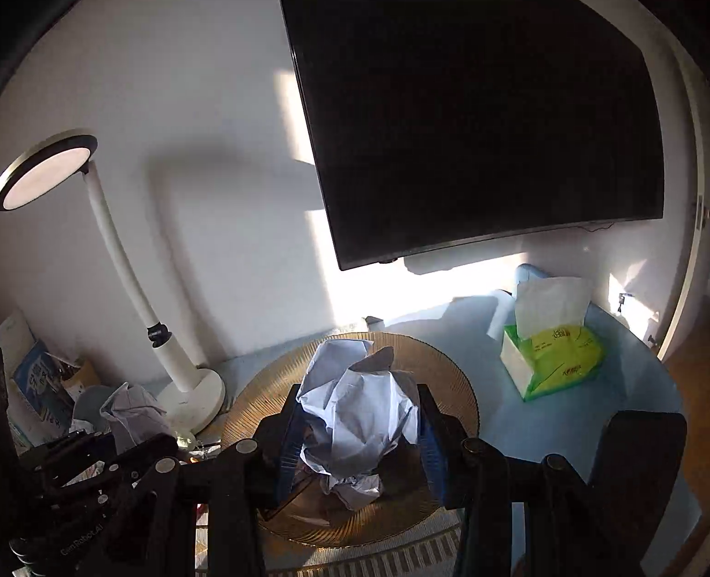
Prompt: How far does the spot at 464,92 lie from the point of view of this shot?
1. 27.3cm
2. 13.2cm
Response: 1

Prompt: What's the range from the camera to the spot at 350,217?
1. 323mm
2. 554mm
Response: 1

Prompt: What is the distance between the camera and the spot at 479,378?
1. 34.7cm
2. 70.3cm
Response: 1

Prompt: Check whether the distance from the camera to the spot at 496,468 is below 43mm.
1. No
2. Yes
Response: 1

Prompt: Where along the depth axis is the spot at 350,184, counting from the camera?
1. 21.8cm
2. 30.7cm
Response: 2

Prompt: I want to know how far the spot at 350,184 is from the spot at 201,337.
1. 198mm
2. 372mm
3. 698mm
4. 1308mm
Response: 2

